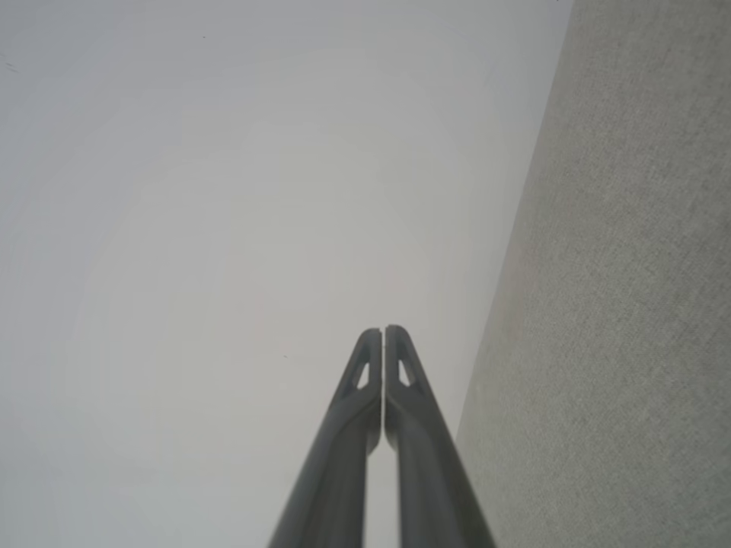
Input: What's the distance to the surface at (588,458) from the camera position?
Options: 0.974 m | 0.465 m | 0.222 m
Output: 0.222 m
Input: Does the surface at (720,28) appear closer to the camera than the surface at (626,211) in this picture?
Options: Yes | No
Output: Yes
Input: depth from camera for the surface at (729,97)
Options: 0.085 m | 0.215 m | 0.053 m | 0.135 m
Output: 0.135 m
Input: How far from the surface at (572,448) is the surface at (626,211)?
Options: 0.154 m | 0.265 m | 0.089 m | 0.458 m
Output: 0.154 m
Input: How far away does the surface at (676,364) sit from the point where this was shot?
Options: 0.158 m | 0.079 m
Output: 0.158 m
